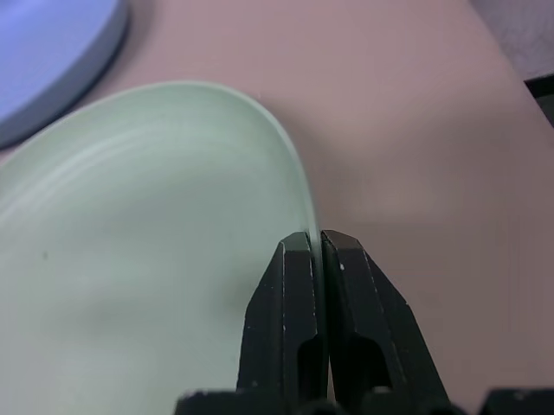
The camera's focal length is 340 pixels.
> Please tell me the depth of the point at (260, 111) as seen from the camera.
4.9 inches
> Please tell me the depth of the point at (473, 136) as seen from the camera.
5.3 inches
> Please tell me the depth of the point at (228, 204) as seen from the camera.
5.3 inches
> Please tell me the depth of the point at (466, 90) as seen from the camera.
5.6 inches
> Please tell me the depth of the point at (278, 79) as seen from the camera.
6.8 inches
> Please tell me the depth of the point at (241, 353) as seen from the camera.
2.4 inches
